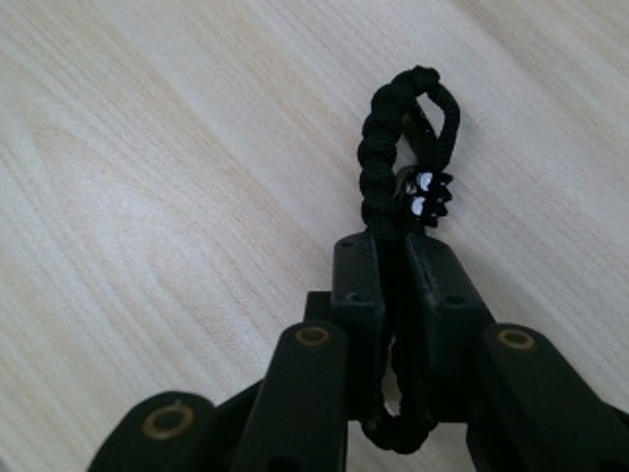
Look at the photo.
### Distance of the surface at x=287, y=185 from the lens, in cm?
12 cm

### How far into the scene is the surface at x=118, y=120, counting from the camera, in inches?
5 in

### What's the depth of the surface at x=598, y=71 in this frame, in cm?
11 cm

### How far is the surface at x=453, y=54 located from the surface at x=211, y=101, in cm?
7 cm

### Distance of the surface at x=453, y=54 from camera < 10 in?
yes

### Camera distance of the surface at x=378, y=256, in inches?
4 in

